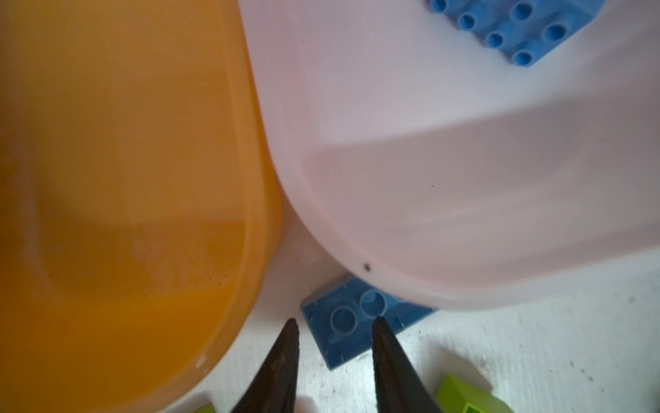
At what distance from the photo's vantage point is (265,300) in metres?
0.12

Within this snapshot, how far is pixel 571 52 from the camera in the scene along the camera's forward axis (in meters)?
0.12

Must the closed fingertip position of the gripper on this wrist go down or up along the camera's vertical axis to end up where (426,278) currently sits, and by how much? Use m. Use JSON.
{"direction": "up", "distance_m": 0.033}

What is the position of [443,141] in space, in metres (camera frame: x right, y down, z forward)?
(0.057, -0.029, 0.118)

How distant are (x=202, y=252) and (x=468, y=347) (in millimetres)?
146

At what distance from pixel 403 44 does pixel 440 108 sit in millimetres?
37

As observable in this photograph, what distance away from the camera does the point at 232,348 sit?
12.4cm

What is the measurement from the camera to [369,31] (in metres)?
0.12

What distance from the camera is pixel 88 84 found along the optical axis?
0.13 meters

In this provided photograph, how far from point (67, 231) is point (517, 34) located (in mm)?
244

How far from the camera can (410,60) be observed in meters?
0.12

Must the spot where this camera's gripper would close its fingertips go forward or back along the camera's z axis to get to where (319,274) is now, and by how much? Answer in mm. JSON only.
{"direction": "forward", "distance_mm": 29}

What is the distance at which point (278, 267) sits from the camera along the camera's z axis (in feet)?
0.41

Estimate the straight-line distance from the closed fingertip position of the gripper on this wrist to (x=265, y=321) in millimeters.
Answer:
46

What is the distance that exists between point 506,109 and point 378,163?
0.230 feet

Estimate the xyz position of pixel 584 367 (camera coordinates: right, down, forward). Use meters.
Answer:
(0.129, 0.079, 0.118)

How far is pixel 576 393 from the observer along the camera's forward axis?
11.7cm

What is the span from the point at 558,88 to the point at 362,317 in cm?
14.6

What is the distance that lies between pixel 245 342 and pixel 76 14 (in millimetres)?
192

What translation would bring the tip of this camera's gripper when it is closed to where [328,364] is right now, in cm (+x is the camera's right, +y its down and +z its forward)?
(-0.1, 2.1, 1.5)

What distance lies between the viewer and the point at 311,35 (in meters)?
0.12

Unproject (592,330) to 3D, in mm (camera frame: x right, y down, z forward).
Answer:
(134, 62, 118)
